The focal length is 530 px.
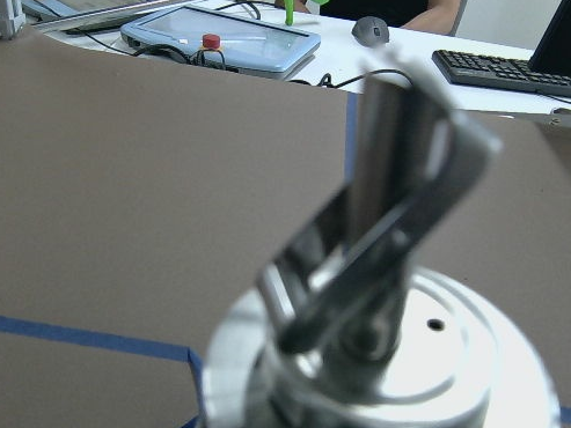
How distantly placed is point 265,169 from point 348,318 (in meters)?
0.315

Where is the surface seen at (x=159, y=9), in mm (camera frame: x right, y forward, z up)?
(-229, 980, 370)

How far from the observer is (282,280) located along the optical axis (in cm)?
15.8

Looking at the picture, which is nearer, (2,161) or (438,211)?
(438,211)

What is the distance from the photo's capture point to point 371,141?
13.5cm

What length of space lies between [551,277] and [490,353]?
269 millimetres

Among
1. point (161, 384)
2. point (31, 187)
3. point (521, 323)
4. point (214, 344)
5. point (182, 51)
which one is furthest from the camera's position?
point (182, 51)

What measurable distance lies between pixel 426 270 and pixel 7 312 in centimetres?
26.3

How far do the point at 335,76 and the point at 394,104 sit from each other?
0.776 meters

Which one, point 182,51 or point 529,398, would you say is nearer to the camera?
point 529,398

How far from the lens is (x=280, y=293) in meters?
0.155

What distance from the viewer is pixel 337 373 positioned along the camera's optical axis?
141 millimetres

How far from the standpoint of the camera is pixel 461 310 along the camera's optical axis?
16.2cm

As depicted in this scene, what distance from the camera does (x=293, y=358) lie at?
145mm

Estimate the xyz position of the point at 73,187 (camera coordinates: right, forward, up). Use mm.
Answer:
(-155, 392, 19)

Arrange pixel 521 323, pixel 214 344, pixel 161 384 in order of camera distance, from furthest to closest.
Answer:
1. pixel 521 323
2. pixel 161 384
3. pixel 214 344

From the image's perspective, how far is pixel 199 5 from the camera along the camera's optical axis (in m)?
1.062

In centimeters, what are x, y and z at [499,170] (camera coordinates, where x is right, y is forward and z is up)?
(20.2, 50.6, 4.1)

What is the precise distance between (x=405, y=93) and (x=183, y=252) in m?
0.248

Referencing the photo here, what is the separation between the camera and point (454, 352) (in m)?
0.148

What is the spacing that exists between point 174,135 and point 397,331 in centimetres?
36.6

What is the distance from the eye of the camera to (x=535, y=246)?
1.350ft

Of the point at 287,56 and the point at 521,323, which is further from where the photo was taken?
the point at 287,56
